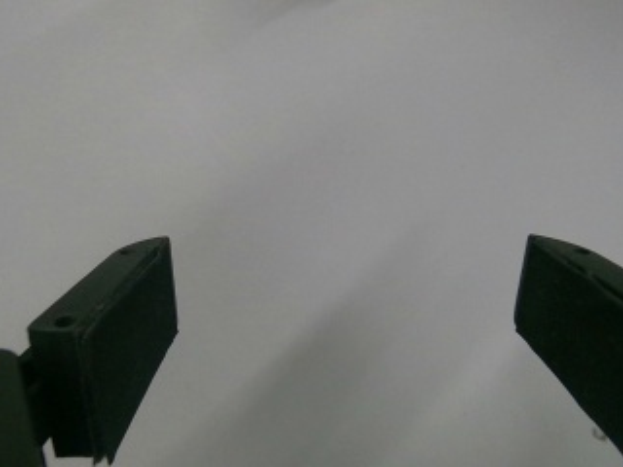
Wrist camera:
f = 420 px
Let me know the depth of pixel (503, 302).
15.5 centimetres

What's the straight distance from pixel (579, 41) over to pixel (349, 218)?
15.7 centimetres

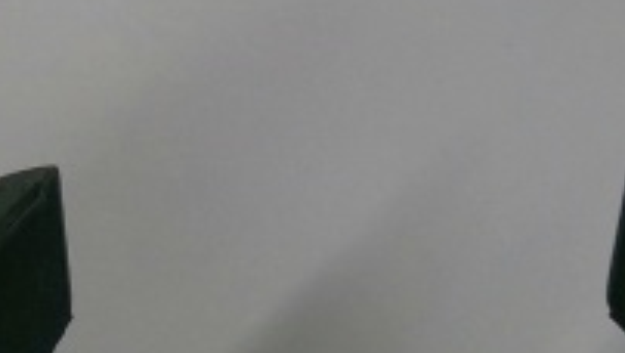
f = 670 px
Let me know the depth of pixel (255, 125).
18.1 centimetres

What's the straight distance from pixel (205, 233) over to pixel (264, 286)?
2.0 centimetres

